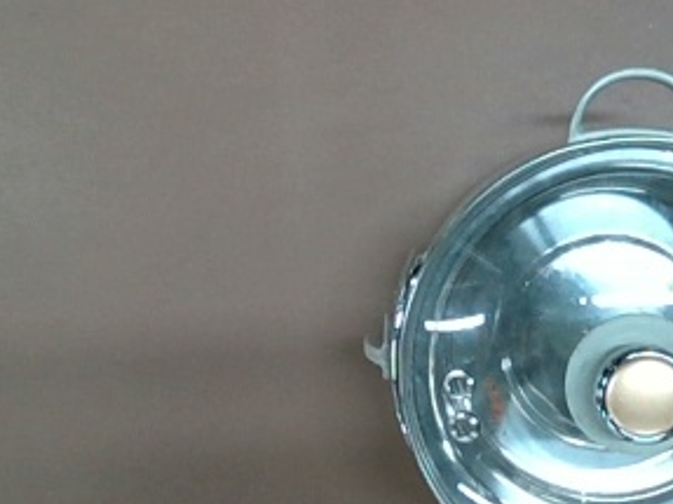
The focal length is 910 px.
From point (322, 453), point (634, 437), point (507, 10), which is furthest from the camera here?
point (322, 453)

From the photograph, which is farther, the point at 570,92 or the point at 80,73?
the point at 80,73

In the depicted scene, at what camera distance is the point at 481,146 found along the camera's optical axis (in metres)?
0.58

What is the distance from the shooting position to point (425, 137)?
58.9 centimetres

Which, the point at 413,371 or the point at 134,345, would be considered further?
the point at 134,345

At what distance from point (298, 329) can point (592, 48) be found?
26.4 centimetres

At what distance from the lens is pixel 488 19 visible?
1.895 ft

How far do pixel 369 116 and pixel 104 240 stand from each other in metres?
0.19

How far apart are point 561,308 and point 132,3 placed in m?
0.34

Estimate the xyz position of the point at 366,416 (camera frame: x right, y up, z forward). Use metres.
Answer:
(0.021, -0.109, 0.607)

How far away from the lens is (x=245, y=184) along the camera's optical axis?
2.008 ft

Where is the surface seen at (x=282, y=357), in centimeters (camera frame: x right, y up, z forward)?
(-3.4, -7.0, 61.5)

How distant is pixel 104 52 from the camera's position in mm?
623

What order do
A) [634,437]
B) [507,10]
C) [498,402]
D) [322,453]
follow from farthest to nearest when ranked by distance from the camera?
[322,453] > [507,10] > [498,402] > [634,437]

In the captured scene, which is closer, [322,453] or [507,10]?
[507,10]

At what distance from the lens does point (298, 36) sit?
0.60 m

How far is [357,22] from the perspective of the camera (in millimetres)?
593

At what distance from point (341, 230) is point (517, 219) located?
0.447 feet

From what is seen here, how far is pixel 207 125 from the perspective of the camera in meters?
0.61

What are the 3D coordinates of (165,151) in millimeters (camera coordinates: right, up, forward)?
(-108, 65, 620)

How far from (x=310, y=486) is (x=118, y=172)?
242 millimetres

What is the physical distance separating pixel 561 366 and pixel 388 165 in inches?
6.75

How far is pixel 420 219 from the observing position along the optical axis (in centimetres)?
59.3
